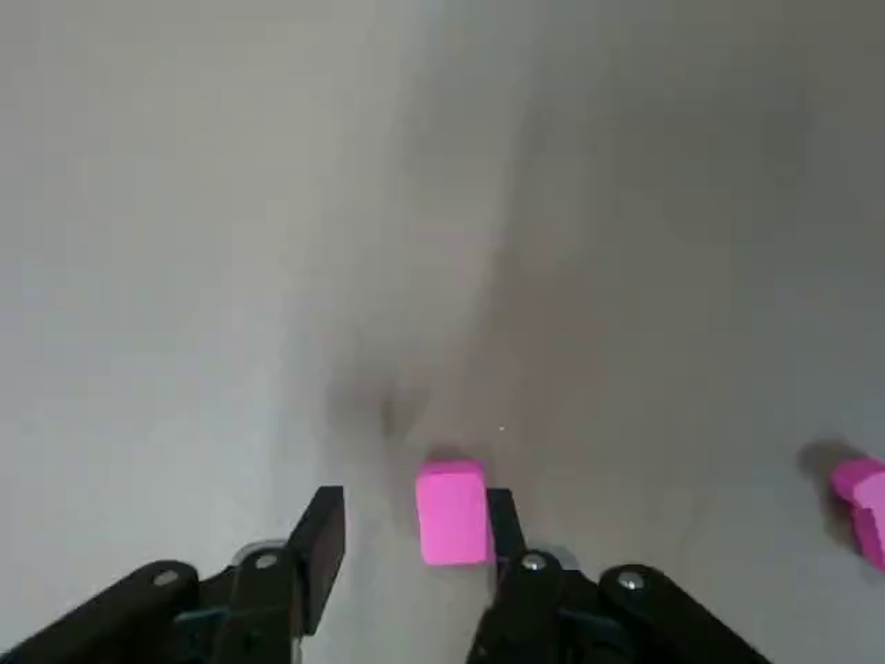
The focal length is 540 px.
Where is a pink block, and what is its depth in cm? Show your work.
Location: (450, 487)
Edge pixels: (449, 461), (455, 563)
Span in the image = sqrt((455 - 449)**2 + (563 - 461)**2) = 102 px
Real span ~ 3.5 cm
Distance from the camera = focal length * real span / span in the image = 540 * 3.5 / 102 = 18.5 cm
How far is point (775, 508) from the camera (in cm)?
18.8
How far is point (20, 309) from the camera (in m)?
0.20
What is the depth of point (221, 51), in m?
0.18
